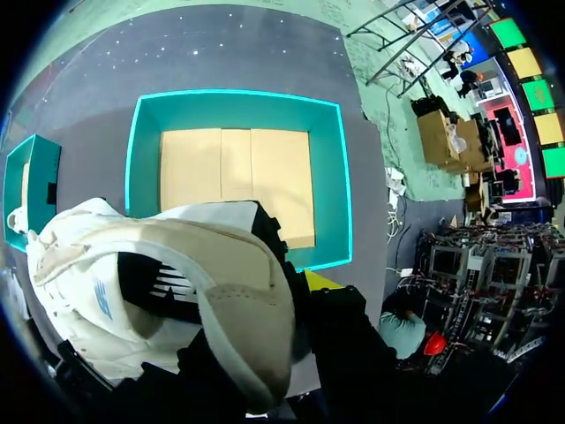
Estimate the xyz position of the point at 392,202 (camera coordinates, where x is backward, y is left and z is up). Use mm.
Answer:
(-1568, -998, 5)

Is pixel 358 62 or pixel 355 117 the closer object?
pixel 355 117

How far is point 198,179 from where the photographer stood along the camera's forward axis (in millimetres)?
360

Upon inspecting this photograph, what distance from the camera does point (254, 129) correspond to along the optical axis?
0.401m

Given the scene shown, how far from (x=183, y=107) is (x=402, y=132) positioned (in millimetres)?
2172

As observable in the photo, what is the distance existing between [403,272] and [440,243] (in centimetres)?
52.7

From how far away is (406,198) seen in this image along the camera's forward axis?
5.479ft

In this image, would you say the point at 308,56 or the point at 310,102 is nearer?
the point at 310,102

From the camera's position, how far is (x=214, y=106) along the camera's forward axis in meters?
0.287

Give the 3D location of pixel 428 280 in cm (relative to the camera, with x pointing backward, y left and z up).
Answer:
(-142.0, -149.2, -81.1)

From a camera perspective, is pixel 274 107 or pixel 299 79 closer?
pixel 274 107

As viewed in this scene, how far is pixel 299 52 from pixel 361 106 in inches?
30.39

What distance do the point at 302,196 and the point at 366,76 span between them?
2.007 metres

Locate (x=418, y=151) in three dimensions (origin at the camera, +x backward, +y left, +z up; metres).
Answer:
(-1.808, -1.599, 0.629)

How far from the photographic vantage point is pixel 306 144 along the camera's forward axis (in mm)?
443

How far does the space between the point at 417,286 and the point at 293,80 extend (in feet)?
7.899

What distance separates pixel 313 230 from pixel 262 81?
1210 millimetres

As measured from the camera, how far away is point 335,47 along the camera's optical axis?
57.37 inches

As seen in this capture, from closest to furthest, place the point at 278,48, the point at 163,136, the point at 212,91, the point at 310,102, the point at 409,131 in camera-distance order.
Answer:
the point at 212,91
the point at 310,102
the point at 163,136
the point at 278,48
the point at 409,131

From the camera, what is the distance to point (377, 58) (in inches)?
67.79

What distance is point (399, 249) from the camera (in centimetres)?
162.5

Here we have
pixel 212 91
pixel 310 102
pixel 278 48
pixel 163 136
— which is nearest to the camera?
pixel 212 91

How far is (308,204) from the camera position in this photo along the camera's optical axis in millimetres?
439
